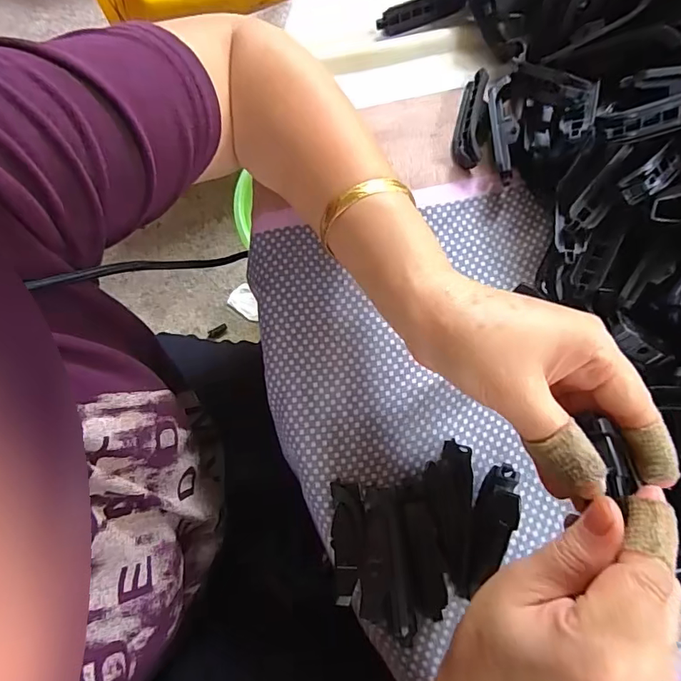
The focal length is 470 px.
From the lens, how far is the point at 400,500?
262mm

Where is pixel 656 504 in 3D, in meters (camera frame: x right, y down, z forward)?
(0.123, 0.064, 0.181)

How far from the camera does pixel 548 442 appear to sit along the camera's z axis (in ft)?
0.626

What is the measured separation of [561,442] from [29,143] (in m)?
0.250

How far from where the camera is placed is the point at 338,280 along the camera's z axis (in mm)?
301

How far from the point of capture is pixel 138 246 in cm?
122.3

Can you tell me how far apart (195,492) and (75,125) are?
246 millimetres

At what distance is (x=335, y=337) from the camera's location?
0.962ft

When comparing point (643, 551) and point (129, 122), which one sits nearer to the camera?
point (643, 551)

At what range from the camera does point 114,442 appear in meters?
0.252

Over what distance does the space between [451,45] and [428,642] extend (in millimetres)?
394

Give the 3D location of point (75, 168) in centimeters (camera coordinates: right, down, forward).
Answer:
(-11.8, -7.7, 20.8)

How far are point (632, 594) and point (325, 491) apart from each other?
6.18 inches

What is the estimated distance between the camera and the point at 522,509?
0.898 feet

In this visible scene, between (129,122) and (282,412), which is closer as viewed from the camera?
(129,122)

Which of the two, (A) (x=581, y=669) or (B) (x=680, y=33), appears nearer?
(A) (x=581, y=669)

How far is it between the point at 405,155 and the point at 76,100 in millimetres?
197

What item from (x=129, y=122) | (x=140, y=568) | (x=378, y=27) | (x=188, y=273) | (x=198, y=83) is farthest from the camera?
(x=188, y=273)

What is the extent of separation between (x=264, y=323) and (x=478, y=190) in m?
0.169

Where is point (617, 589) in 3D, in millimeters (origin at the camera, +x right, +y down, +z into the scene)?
(99, 89, 167)

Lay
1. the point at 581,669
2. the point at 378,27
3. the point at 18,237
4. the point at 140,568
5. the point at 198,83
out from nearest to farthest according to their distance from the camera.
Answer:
the point at 581,669 < the point at 18,237 < the point at 198,83 < the point at 140,568 < the point at 378,27

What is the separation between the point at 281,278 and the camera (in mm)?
304

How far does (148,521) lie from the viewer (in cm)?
28.6
